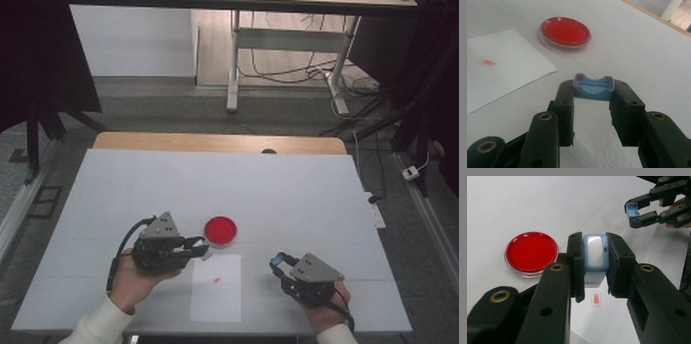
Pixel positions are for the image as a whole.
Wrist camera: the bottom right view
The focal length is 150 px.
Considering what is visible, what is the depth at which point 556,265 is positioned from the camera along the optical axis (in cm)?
8.2

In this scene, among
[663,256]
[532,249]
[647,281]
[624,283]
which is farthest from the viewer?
[663,256]

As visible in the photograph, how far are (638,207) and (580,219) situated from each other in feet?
0.367

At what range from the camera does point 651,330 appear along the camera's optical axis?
0.196 feet

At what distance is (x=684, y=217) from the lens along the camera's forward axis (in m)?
0.202

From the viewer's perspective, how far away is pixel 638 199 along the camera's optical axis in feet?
0.778

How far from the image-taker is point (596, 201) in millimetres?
347

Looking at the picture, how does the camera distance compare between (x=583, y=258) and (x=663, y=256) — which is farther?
(x=663, y=256)

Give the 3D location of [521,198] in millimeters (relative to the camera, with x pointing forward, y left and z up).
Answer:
(320, 119, 130)

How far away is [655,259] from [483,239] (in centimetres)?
29.5

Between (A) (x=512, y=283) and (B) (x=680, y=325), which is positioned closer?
(B) (x=680, y=325)

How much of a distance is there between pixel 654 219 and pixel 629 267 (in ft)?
0.564

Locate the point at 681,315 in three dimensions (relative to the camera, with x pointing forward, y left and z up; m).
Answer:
(0.053, -0.037, -0.020)

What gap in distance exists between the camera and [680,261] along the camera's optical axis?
277mm

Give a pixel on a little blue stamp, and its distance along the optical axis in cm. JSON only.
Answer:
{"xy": [595, 255], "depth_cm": 10.0}

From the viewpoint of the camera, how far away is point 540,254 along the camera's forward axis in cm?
23.1

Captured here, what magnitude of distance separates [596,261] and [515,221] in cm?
23.4

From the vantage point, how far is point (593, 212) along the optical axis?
0.323 m
